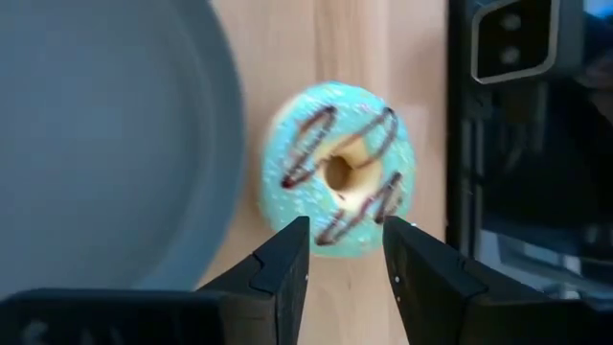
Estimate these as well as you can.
> To crop away whatever lies beyond the black frame rail at pixel (517,144), on the side opposite the green-iced donut at pixel (337,171), which edge of the image would you trim, left or right?
right
> Which direction, right or left, would the black frame rail at pixel (517,144) need to go to end up on the other side of the green-iced donut at pixel (337,171) as seen by the camera?
left
